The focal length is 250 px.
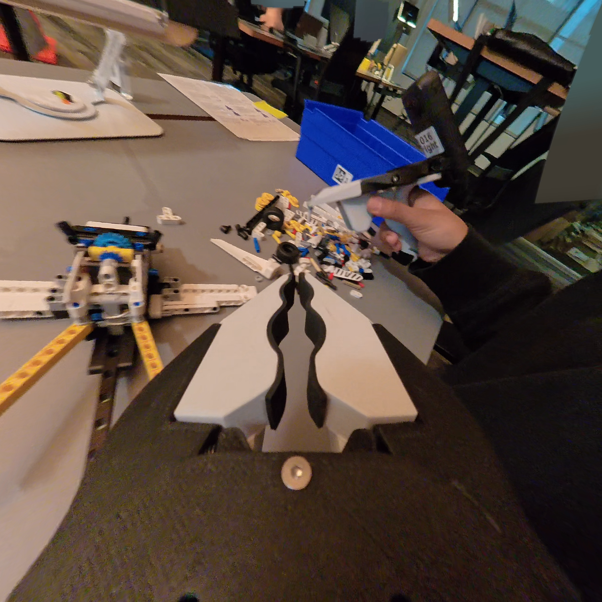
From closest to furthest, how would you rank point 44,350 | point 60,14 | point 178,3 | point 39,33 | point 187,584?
point 187,584 < point 44,350 < point 60,14 < point 178,3 < point 39,33

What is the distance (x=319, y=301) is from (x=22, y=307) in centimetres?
21.6

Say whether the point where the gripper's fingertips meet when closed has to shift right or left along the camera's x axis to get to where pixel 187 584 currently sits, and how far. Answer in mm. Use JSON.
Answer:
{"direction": "left", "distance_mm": 17}

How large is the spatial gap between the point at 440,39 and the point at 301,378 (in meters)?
1.956

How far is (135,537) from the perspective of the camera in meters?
0.042

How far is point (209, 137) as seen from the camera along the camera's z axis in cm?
47.6

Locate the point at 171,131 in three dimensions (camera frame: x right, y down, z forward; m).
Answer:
(-0.225, -0.293, 0.438)

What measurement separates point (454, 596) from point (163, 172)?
0.446 metres

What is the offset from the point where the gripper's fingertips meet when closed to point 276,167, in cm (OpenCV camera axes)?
(-4.9, -24.9, 34.4)

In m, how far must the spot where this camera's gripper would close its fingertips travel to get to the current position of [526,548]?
0.129

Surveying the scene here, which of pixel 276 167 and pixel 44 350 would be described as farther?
pixel 276 167

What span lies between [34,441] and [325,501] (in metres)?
0.196

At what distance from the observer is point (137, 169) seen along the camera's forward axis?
1.115 ft

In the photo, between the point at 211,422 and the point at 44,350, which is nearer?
the point at 211,422

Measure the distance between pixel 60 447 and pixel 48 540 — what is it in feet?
0.143

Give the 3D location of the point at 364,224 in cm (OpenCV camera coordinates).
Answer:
(8.0, -9.5, 31.5)

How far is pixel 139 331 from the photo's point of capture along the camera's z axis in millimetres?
175

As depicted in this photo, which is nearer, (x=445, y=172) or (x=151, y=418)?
(x=151, y=418)

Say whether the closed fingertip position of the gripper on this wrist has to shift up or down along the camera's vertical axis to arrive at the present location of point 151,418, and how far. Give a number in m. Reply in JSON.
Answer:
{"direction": "down", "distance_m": 0.044}

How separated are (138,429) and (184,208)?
1.054 ft

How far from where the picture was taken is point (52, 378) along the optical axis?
16.9 centimetres

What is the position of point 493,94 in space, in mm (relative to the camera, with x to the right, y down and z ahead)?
(1354, -1450, 1771)

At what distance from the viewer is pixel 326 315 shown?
0.101 metres

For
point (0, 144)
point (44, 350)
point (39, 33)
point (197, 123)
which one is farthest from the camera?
point (39, 33)

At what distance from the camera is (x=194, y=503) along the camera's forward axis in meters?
0.046

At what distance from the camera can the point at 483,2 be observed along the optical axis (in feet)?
15.010

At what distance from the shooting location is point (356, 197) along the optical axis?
0.302 m
